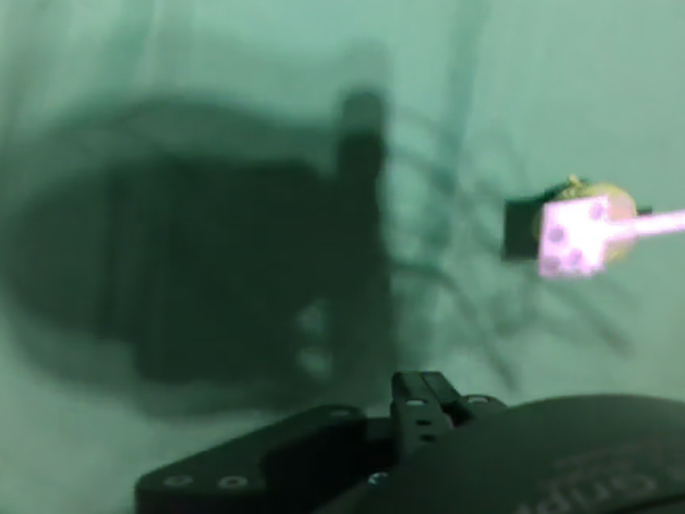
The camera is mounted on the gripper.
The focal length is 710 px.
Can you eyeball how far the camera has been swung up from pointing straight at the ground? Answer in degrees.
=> Around 23°.
